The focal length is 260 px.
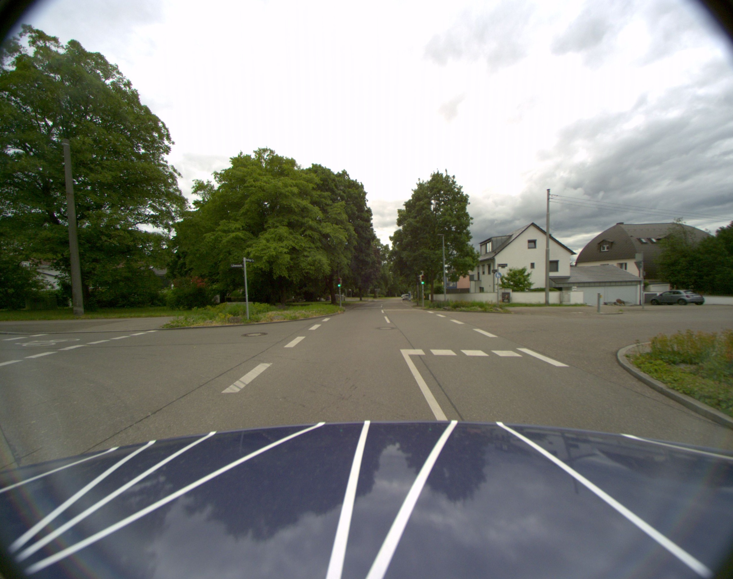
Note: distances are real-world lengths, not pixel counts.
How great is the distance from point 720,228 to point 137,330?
50681 mm

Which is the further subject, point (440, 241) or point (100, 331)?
point (440, 241)

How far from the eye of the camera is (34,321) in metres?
12.7

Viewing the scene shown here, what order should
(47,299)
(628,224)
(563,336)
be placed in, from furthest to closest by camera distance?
(628,224), (47,299), (563,336)

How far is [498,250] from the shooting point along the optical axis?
31.2 m

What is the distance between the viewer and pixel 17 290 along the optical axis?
59.0 ft

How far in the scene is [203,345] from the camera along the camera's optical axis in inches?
317

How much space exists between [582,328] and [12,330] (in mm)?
23243

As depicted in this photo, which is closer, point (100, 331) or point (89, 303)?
point (100, 331)

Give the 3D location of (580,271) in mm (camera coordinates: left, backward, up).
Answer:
(-24531, -29661, 2350)

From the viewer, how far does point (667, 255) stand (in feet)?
100

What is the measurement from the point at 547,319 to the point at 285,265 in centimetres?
1698

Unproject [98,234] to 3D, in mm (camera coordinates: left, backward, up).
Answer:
(14862, -14199, 3183)

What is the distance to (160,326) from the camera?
12108 mm

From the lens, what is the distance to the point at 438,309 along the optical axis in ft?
65.6

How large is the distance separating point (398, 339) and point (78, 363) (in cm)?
837

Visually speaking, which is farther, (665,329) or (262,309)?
(262,309)

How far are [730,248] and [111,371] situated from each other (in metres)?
47.0

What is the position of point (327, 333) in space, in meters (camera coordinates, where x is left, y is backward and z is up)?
(1.52, -9.66, -1.55)

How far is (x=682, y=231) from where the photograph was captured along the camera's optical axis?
29.1 m

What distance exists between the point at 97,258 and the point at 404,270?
35562 millimetres

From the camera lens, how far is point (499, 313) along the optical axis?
53.8 ft

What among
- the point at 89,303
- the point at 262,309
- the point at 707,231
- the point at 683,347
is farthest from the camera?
the point at 707,231
